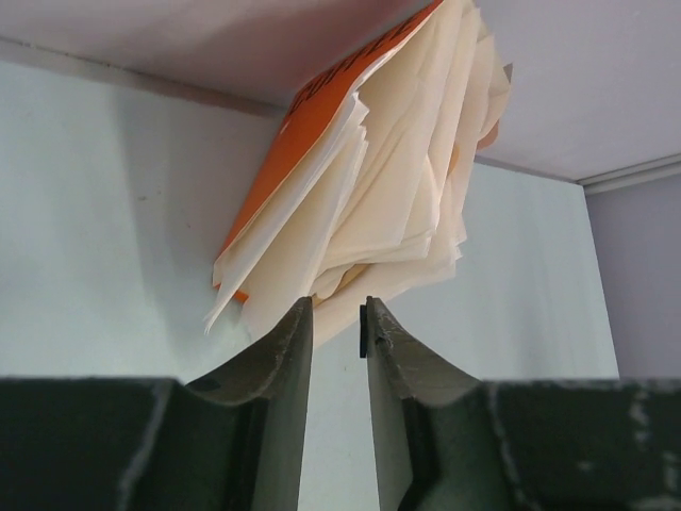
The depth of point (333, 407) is 0.258 meters.
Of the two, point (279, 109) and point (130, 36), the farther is point (279, 109).
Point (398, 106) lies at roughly 0.171 meters from the camera.
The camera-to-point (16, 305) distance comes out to 0.159 meters.
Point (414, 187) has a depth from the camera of 0.158 meters.
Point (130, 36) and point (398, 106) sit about 0.125 meters from each other.
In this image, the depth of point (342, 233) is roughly 0.172 meters.
